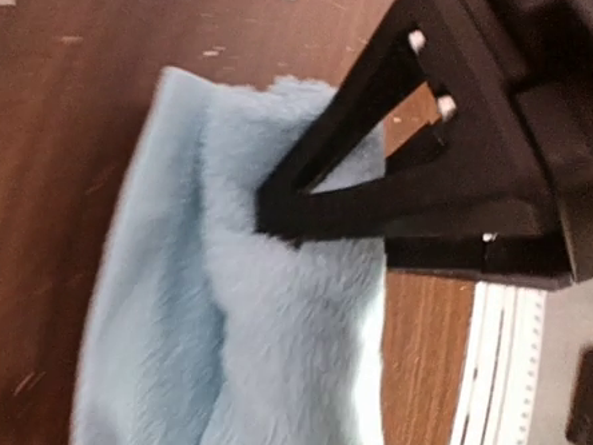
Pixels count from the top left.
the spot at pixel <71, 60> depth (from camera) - 12.2 centimeters
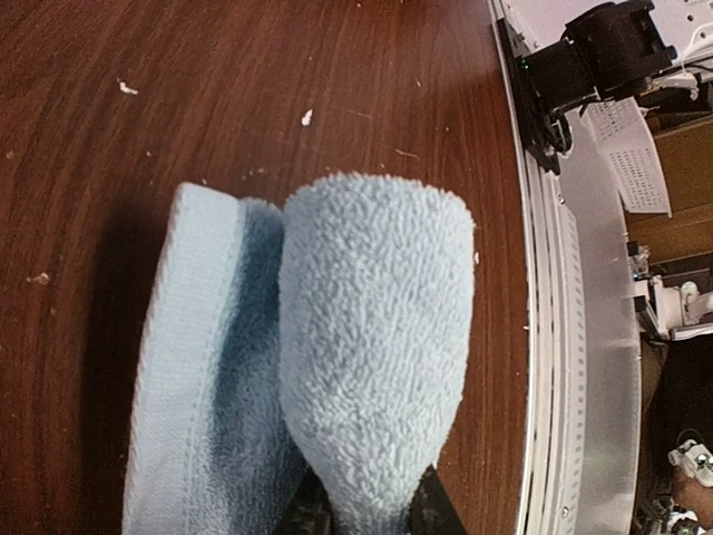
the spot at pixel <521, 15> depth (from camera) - 44.8 centimeters
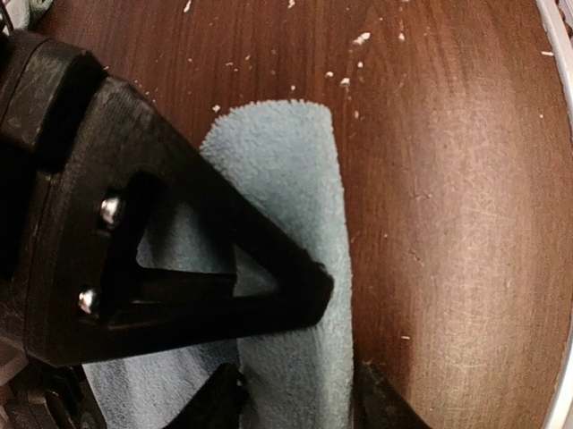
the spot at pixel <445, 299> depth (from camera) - 10.0 centimeters
